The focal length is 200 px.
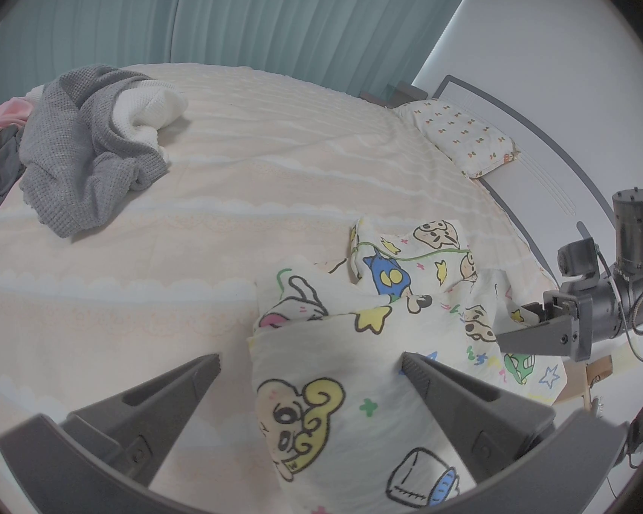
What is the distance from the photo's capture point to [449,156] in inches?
29.82

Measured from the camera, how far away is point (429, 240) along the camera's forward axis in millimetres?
176

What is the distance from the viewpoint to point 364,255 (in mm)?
139

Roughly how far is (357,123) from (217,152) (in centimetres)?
43.5

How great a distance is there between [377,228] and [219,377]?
0.617 feet

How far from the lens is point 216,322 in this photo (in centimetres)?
9.8

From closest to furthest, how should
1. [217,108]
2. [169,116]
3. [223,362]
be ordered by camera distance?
[223,362] → [169,116] → [217,108]

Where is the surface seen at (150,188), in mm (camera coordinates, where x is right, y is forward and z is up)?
(-148, 130, 61)

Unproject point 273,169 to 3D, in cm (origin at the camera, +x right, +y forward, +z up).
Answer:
(-5.2, 19.8, 9.6)

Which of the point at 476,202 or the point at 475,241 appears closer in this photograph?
the point at 475,241

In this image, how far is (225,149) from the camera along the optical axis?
194 mm

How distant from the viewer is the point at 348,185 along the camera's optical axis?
0.765ft

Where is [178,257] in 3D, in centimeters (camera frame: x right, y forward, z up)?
(-9.4, 11.0, 0.0)

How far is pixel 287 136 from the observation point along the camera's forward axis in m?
0.263

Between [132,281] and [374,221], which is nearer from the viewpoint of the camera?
[132,281]

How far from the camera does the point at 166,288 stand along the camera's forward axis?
0.096 metres

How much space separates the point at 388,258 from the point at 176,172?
0.209 m

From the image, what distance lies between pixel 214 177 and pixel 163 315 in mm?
133

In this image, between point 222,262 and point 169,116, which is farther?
point 169,116

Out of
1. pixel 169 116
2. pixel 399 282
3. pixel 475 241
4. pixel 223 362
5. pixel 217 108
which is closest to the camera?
pixel 223 362

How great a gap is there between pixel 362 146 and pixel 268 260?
12.51 inches

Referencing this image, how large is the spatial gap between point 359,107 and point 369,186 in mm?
718

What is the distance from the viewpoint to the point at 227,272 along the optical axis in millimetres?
118
